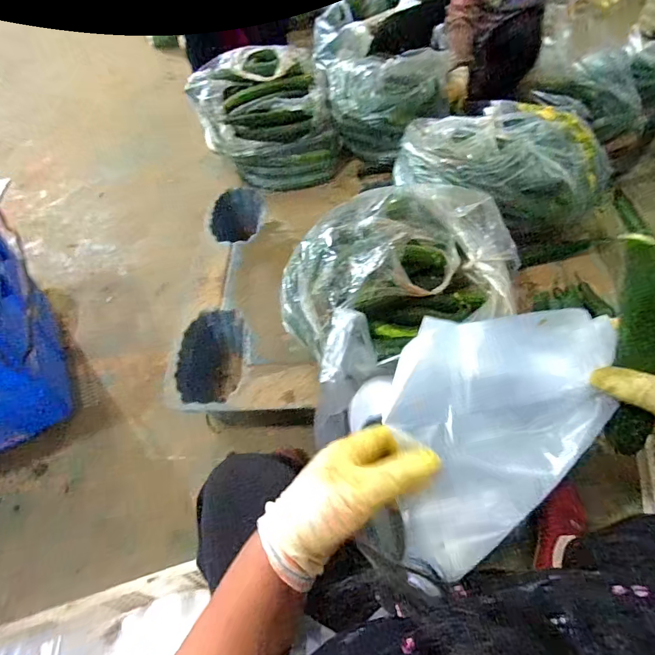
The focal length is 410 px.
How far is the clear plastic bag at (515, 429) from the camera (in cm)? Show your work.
Edges: (453, 322), (453, 583)
Real size ≈ 20.5 cm
Size in the image = 583 − 322 = 261 px
Distance = focal length × real size / size in the image = 410 × 20.5 / 261 = 32.2 cm
